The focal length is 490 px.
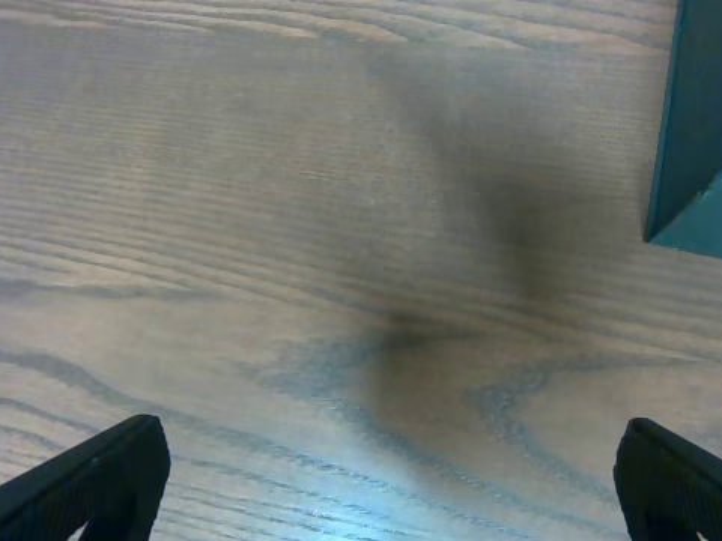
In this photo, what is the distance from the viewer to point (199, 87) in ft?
1.060

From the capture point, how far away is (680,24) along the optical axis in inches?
10.97

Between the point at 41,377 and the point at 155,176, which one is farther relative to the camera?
the point at 155,176

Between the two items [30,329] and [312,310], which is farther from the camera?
[30,329]

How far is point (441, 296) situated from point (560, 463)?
9.8 centimetres

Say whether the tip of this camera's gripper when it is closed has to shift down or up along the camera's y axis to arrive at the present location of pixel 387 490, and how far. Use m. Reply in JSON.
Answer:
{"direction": "down", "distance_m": 0.071}

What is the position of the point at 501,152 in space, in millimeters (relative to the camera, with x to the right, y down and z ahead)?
(81, -68, 276)

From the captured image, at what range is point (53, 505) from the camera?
0.230 feet

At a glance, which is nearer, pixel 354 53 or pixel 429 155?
pixel 429 155

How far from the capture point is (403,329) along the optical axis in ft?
0.832

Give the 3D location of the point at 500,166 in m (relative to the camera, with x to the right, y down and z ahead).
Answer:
(0.079, -0.059, 0.273)

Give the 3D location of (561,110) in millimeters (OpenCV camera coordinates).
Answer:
(117, -94, 278)

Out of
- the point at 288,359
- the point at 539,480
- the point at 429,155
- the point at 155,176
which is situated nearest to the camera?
the point at 539,480

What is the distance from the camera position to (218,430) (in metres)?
0.253

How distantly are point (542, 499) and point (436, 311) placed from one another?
10.1 centimetres

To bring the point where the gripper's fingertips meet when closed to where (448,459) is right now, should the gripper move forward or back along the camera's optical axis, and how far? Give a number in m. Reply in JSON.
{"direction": "forward", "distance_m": 0.136}

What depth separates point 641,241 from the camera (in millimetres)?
248

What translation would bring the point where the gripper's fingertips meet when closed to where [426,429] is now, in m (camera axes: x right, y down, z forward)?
(0.028, 0.044, 0.142)

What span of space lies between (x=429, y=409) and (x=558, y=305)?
0.084 meters

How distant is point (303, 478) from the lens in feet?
0.784

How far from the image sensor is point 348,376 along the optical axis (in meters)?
0.251

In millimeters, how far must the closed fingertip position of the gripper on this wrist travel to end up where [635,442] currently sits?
47

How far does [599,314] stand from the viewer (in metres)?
0.240

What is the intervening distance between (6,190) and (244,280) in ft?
0.576

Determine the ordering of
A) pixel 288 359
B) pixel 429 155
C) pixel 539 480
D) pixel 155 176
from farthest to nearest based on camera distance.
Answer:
1. pixel 155 176
2. pixel 429 155
3. pixel 288 359
4. pixel 539 480

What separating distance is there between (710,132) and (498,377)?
143 millimetres
